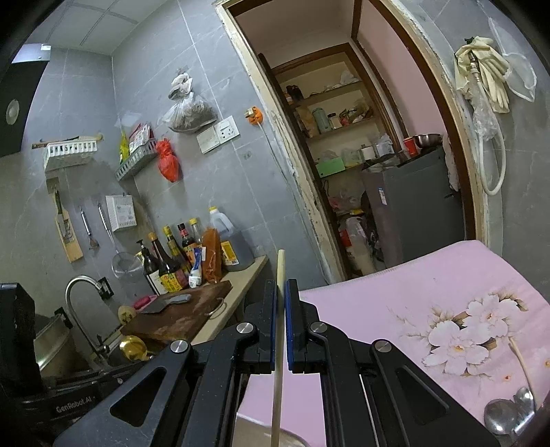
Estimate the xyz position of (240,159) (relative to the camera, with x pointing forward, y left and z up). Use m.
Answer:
(0.736, 0.133, 0.266)

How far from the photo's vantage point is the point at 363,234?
61.44 inches

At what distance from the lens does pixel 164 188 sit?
0.851 m

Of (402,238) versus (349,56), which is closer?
(402,238)

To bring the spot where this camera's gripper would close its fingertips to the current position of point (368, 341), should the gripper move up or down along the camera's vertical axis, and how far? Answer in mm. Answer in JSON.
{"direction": "down", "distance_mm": 124}

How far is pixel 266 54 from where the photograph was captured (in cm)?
155.8

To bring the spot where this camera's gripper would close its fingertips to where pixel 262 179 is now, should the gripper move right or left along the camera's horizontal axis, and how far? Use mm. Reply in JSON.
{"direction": "left", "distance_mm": 51}

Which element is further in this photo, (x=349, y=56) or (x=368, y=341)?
(x=349, y=56)

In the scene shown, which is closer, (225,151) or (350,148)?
(225,151)

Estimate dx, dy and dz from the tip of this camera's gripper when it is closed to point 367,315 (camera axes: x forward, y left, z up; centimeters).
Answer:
(18.0, -15.2, -10.3)

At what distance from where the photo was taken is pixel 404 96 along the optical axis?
1.091m

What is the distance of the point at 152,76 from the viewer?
694 millimetres

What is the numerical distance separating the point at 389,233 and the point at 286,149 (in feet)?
2.912

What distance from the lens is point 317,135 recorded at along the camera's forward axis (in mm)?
1805

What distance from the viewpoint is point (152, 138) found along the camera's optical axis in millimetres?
763

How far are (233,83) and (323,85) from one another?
1.492 metres

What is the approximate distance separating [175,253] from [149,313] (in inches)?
11.23

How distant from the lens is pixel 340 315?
337 millimetres

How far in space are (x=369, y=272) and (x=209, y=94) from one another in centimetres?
165.5

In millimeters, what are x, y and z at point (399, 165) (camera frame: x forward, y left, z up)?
(918, -632, 342)

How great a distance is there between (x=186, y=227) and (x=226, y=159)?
0.345 m

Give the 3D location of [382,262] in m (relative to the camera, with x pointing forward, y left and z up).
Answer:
(1.585, -0.875, -0.255)

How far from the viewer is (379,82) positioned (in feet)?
4.350

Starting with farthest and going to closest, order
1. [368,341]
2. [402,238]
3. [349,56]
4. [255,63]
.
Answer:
[349,56] → [402,238] → [255,63] → [368,341]

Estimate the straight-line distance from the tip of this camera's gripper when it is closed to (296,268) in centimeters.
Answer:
70.0

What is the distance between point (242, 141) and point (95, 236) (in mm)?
711

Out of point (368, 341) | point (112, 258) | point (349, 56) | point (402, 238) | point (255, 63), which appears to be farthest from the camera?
point (349, 56)
